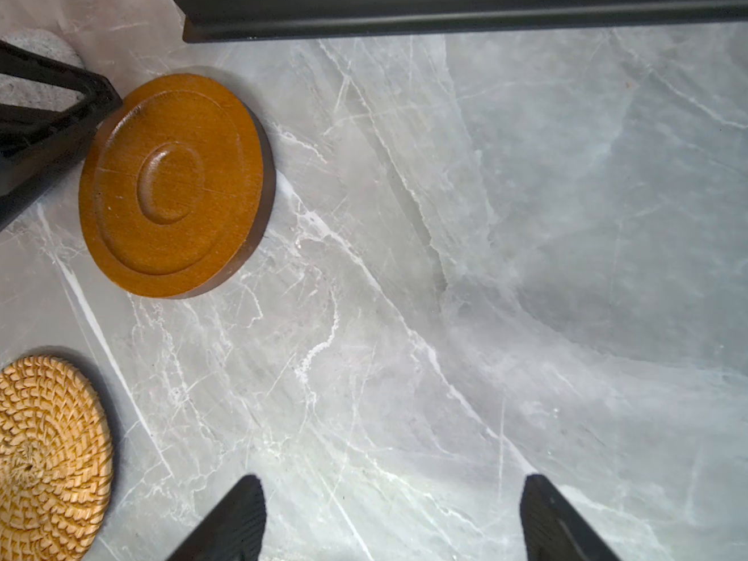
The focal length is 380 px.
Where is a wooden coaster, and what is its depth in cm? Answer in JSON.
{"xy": [179, 171], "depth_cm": 20.1}
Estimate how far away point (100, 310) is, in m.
0.21
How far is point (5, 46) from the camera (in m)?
0.16
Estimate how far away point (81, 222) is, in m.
0.20
